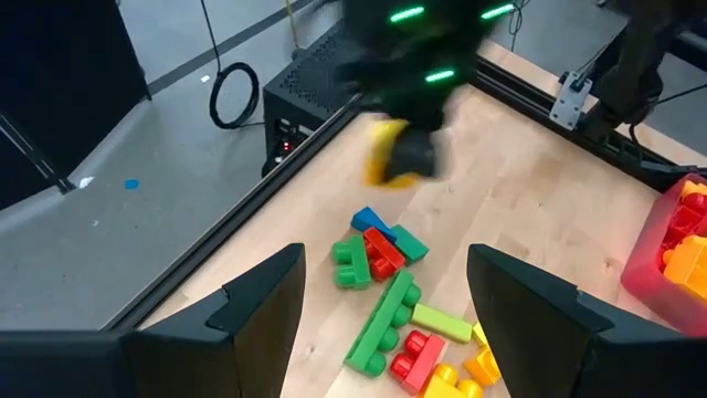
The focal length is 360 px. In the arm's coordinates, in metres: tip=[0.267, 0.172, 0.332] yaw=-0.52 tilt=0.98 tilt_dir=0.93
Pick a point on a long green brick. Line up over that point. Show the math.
Long green brick: pixel (377, 341)
Where the gripper would land: below the image
Gap right in the image: about 0.067 m
Gap up in the image: about 0.059 m
Image right, in the arm's axes = (cos(yaw), sin(yaw)) = (cos(-0.52), sin(-0.52)) = (0.868, -0.497)
Image up, in the arm's axes = (-sin(yaw), cos(yaw)) = (0.497, 0.868)
Move = gap right * image right + gap up * image up = 0.067 * (0.868, -0.497) + 0.059 * (0.497, 0.868) = (0.087, 0.018) m
Target = tip + move = (0.267, 0.172) + (0.087, 0.018) = (0.354, 0.190) m
Length of the move = sqrt(0.087^2 + 0.018^2) = 0.089 m
Lined up before moving (within 0.02 m)? 0.089 >= 0.02, so no
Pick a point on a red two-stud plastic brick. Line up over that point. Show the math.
Red two-stud plastic brick: pixel (413, 363)
Where the gripper would land: below the image
Gap right in the image: about 0.108 m
Gap up in the image: about 0.039 m
Image right, in the arm's axes = (cos(yaw), sin(yaw)) = (cos(-0.52), sin(-0.52)) = (0.868, -0.497)
Image up, in the arm's axes = (-sin(yaw), cos(yaw)) = (0.497, 0.868)
Move = gap right * image right + gap up * image up = 0.108 * (0.868, -0.497) + 0.039 * (0.497, 0.868) = (0.113, -0.020) m
Target = tip + move = (0.267, 0.172) + (0.113, -0.020) = (0.380, 0.152) m
Length of the move = sqrt(0.113^2 + (-0.020)^2) = 0.115 m
Lined up before moving (within 0.02 m)? 0.115 >= 0.02, so no
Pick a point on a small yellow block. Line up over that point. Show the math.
Small yellow block: pixel (482, 366)
Where the gripper would land: below the image
Gap right in the image: about 0.190 m
Gap up in the image: about 0.038 m
Image right, in the arm's axes = (cos(yaw), sin(yaw)) = (cos(-0.52), sin(-0.52)) = (0.868, -0.497)
Image up, in the arm's axes = (-sin(yaw), cos(yaw)) = (0.497, 0.868)
Move = gap right * image right + gap up * image up = 0.190 * (0.868, -0.497) + 0.038 * (0.497, 0.868) = (0.184, -0.061) m
Target = tip + move = (0.267, 0.172) + (0.184, -0.061) = (0.451, 0.111) m
Length of the move = sqrt(0.184^2 + (-0.061)^2) = 0.194 m
Lined up before moving (within 0.02 m)? 0.194 >= 0.02, so no
